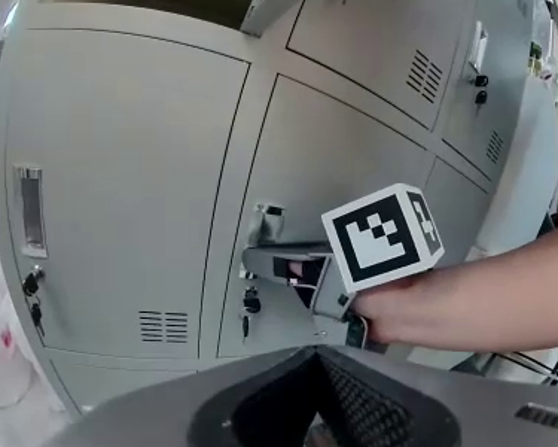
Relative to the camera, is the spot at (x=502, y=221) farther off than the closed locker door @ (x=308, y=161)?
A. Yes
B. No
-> A. Yes
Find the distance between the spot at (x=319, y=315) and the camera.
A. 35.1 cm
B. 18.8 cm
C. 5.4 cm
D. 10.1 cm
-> B. 18.8 cm
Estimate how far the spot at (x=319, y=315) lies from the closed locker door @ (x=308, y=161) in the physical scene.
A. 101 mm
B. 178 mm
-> B. 178 mm
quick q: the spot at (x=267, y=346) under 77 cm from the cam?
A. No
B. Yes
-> B. Yes
